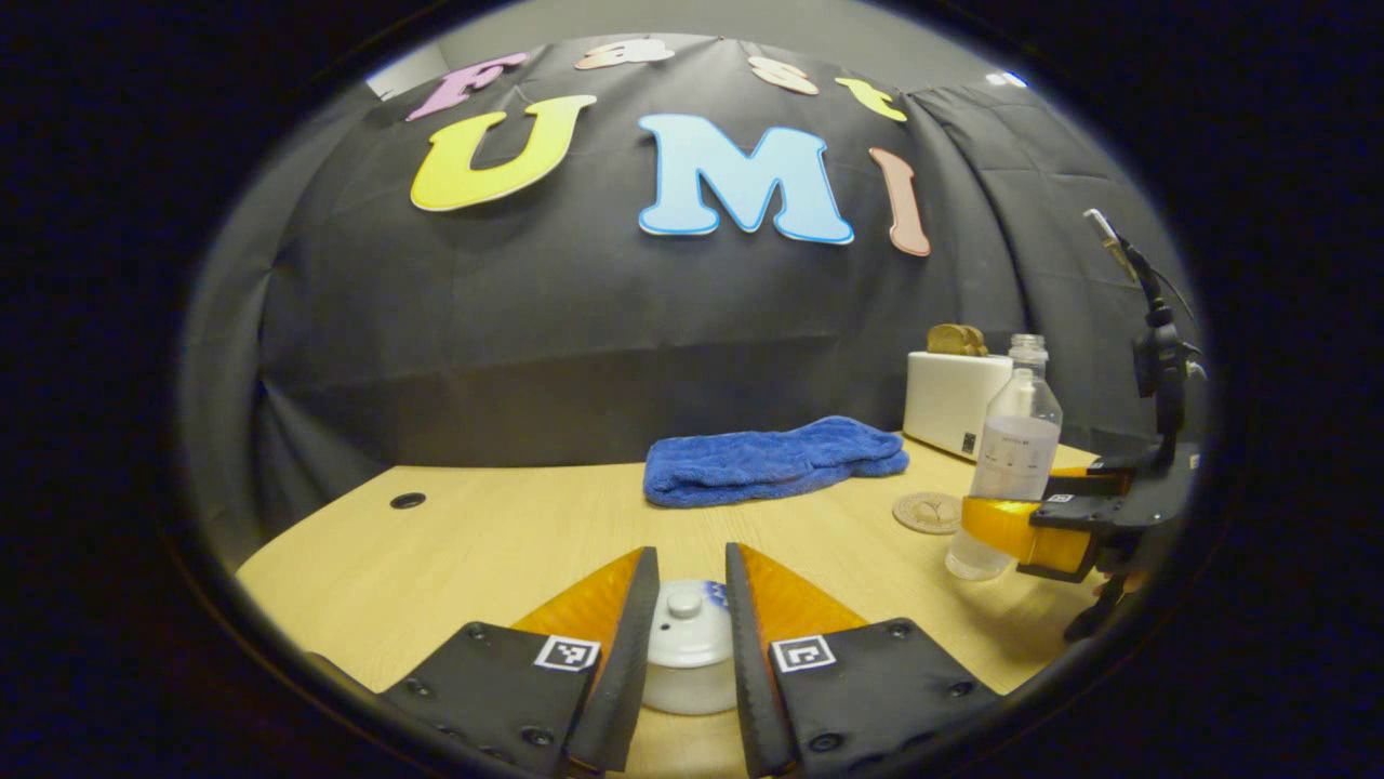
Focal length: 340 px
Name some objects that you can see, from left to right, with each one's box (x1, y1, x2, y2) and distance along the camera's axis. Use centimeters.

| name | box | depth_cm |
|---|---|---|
| colorful letter cutout | [638, 114, 853, 245] | 44.9 |
| blue towel | [643, 415, 908, 507] | 40.8 |
| colorful letter cutout | [869, 147, 931, 256] | 52.9 |
| white toaster | [903, 352, 1012, 461] | 42.5 |

